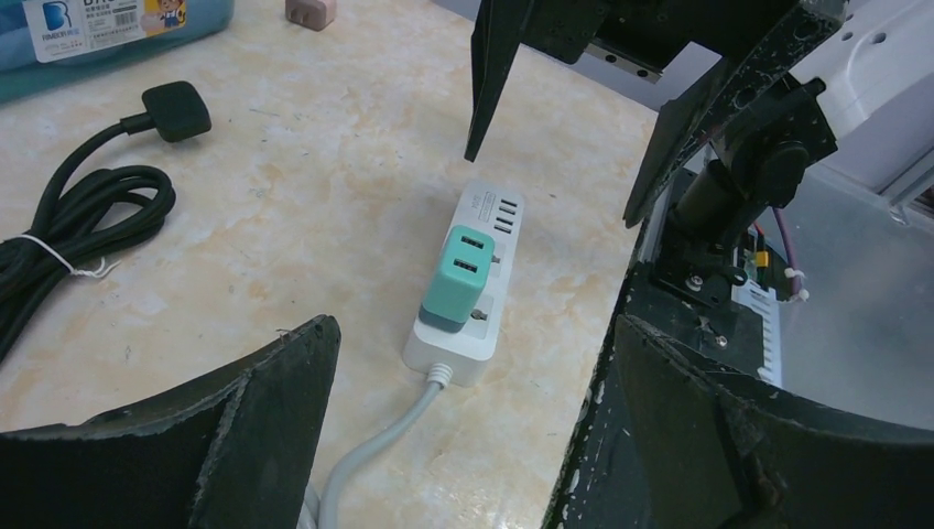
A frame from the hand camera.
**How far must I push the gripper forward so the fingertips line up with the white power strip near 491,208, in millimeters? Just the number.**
177

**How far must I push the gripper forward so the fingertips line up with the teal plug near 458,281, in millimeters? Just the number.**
66

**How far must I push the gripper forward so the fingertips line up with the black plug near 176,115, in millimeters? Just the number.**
204

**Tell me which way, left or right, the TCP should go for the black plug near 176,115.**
left

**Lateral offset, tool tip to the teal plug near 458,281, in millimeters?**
8 to the left

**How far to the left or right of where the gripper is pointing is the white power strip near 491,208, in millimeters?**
12 to the right

